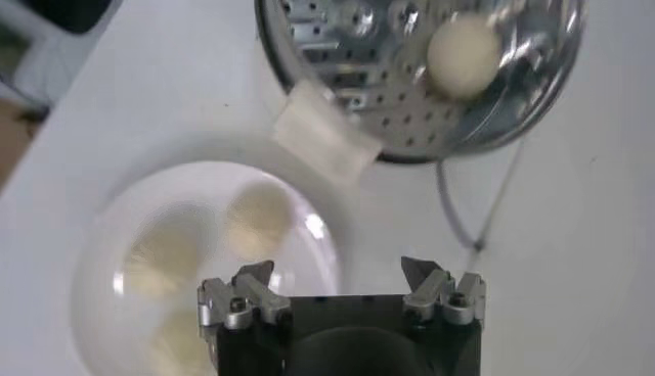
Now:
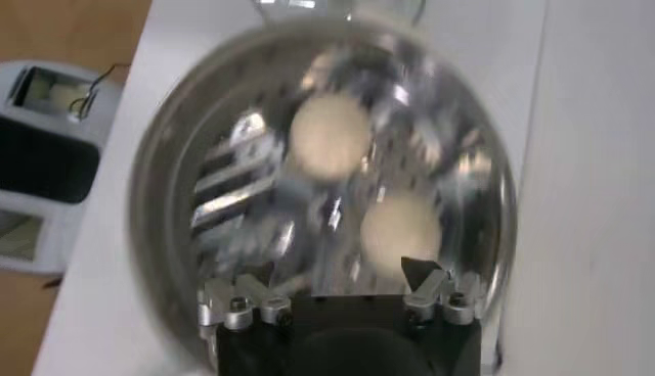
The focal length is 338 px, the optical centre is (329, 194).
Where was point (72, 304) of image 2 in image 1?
[105, 65]
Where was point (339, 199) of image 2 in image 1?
[415, 13]
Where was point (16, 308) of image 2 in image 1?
out of view
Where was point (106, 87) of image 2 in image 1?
out of view
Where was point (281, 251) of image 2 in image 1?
[361, 33]
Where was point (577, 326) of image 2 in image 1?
[544, 242]
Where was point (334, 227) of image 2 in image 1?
[409, 31]
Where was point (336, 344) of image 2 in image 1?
on the gripper
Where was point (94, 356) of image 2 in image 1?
[116, 123]
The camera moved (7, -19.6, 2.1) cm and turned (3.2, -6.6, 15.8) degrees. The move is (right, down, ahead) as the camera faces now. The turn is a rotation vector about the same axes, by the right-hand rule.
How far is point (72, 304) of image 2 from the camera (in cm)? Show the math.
Same point in image 1: (105, 65)
Lens distortion: small
Corrected for the turn = (105, 65) rotated by (-3.2, 6.6, -15.8) degrees = (138, 149)
Parallax in y = 149 - 304 = -155 px
Pixels from centre = 149 - 194 = -45 px
Depth = (focal length * move down - pixels from centre * move ahead) / parallax = (338 * (-19.6) - (-45) * 2.1) / (-155) = (-6624.8 - (-94.5)) / (-155) = -6530.3 / (-155) = 42.1 cm
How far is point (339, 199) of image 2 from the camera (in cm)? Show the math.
Same point in image 1: (415, 13)
Lens distortion: small
Corrected for the turn = (415, 13) rotated by (-3.2, 6.6, -15.8) degrees = (403, 10)
Parallax in y = 10 - 199 = -189 px
Pixels from centre = 10 - 194 = -184 px
Depth = (focal length * move down - pixels from centre * move ahead) / parallax = (338 * (-19.6) - (-184) * 2.1) / (-189) = (-6624.8 - (-386.4)) / (-189) = -6238.4 / (-189) = 33.0 cm
